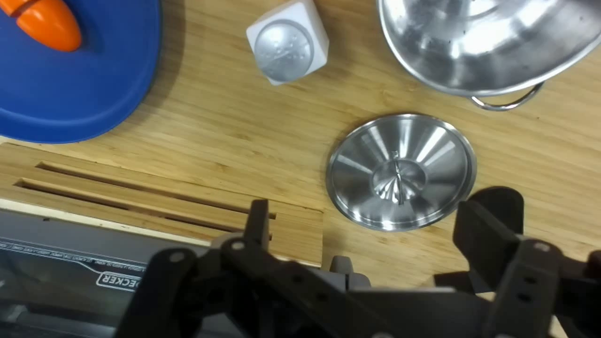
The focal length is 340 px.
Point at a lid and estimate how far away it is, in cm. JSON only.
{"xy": [401, 174], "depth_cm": 28.8}
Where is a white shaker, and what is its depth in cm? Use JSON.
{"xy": [287, 35], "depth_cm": 17.5}
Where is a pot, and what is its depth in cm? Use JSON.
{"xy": [481, 47], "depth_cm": 21.7}
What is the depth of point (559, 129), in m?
0.258
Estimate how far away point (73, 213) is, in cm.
27.3
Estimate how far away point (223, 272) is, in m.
0.111
